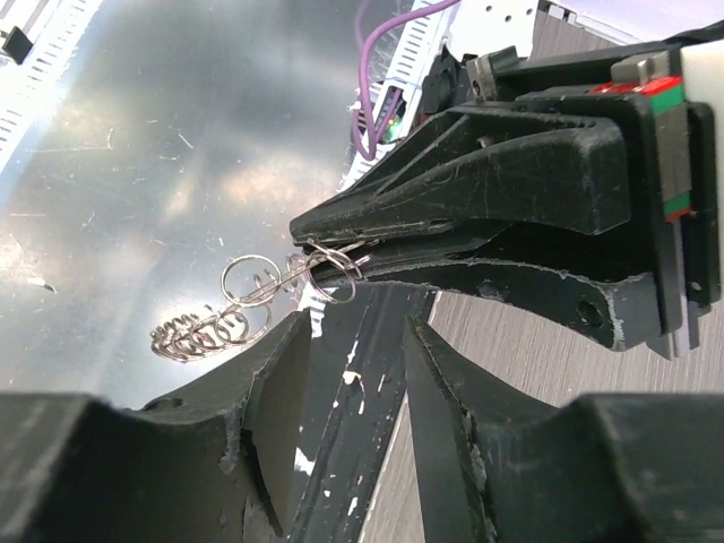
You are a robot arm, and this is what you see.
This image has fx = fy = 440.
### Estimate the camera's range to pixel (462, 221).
134 mm.

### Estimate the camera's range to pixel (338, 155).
504 mm.

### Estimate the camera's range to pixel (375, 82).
529 mm.

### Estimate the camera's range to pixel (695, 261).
104 mm.

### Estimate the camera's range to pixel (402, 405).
461 mm.

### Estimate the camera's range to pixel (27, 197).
448 mm.

